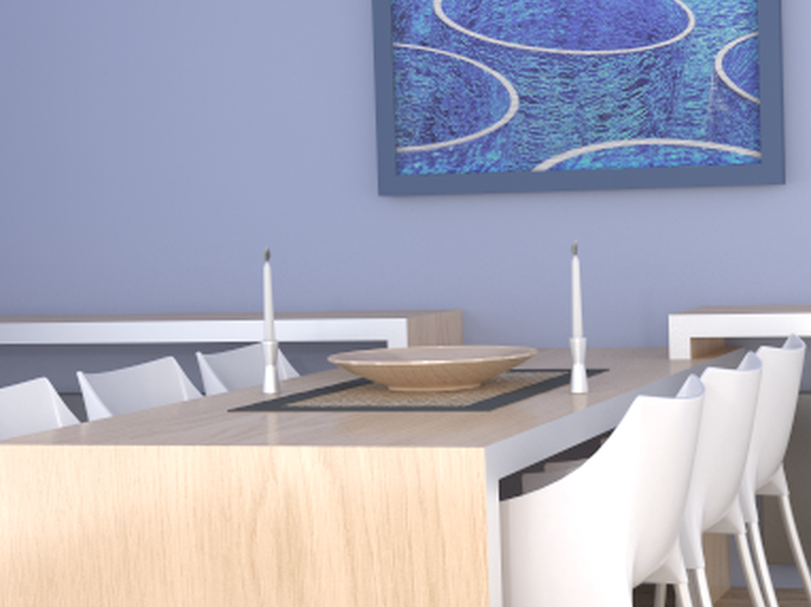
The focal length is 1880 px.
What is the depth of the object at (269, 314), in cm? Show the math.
Endpoints: (268, 253), (268, 395)
Actual span ≈ 33.7 cm
Span in the image = 395 - 253 = 142 px
Depth = focal length × actual span / span in the image = 1880 × 33.7 / 142 = 446.2 cm
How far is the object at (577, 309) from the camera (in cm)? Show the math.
Endpoints: (575, 246), (580, 393)
Actual span ≈ 33.4 cm
Span in the image = √((580 - 575)² + (393 - 246)²) = 147 px
Depth = focal length × actual span / span in the image = 1880 × 33.4 / 147 = 427.2 cm
